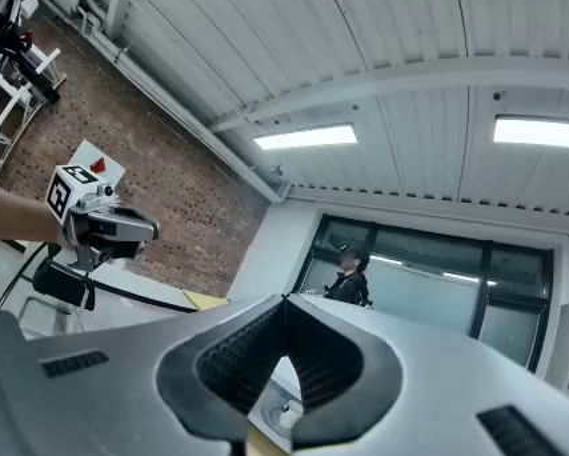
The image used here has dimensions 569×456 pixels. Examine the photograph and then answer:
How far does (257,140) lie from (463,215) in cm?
276.8

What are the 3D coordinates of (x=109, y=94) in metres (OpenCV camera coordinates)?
(-2.277, -1.621, 1.751)

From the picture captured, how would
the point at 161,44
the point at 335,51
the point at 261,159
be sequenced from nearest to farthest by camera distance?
the point at 335,51, the point at 161,44, the point at 261,159

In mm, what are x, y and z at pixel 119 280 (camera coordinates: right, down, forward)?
(-2286, 811, 2382)

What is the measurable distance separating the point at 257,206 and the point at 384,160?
8.388 ft

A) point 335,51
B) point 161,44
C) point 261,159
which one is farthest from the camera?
point 261,159

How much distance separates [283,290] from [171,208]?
2158 millimetres

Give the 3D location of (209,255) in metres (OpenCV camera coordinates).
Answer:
(-1.294, 0.496, 3.448)

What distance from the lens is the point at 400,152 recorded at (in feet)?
6.287

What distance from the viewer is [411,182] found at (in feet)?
7.491

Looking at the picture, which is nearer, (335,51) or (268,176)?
(335,51)

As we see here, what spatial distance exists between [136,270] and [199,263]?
1.015 metres

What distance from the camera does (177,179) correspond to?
9.029ft

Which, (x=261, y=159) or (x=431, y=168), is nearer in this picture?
(x=431, y=168)

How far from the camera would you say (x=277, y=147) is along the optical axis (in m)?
2.156

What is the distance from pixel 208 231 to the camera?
3.325 meters

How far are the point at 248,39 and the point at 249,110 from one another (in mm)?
850

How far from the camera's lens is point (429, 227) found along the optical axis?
2.517 m

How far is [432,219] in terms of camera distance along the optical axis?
7.887 feet

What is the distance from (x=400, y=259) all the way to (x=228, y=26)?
361.0 cm

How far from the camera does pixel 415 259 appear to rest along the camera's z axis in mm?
2746

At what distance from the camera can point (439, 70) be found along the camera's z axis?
2.800ft

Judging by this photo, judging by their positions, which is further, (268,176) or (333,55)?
(268,176)
